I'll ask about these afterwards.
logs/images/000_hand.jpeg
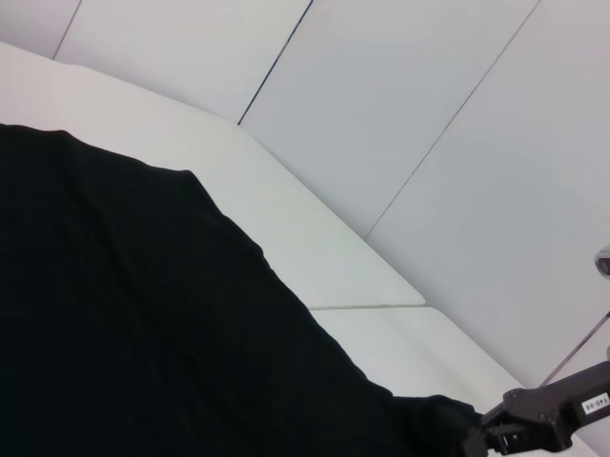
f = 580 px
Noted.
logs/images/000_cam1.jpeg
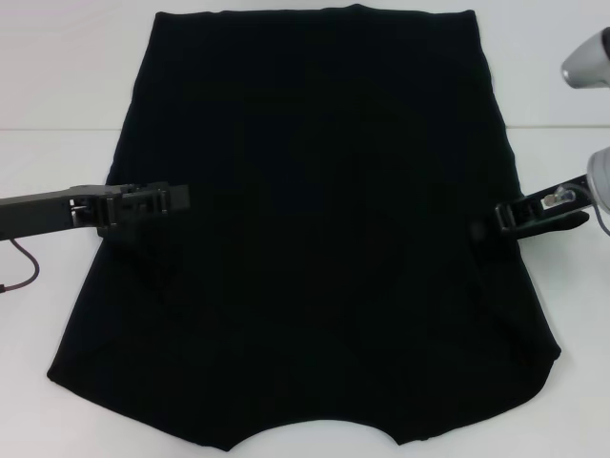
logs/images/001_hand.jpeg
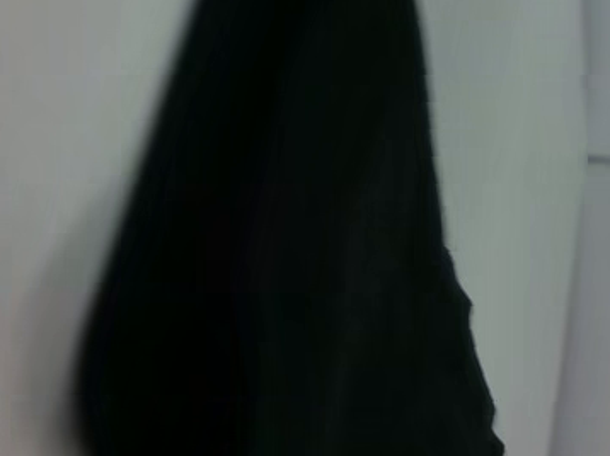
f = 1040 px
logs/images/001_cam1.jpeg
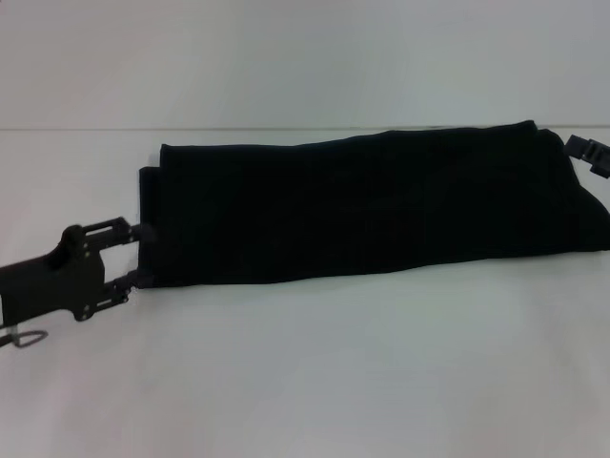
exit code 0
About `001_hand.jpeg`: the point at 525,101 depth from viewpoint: 76.8 cm
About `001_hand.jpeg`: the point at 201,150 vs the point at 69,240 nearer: the point at 69,240
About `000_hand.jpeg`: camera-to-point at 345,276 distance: 85.2 cm
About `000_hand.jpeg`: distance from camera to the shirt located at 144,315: 47.8 cm
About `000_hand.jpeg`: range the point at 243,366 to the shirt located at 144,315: 9.4 cm
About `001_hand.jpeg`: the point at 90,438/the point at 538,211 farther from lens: the point at 538,211
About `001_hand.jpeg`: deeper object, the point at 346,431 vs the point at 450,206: the point at 450,206
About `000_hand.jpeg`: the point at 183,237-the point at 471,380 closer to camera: the point at 183,237
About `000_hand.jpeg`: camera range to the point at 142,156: 78.1 cm
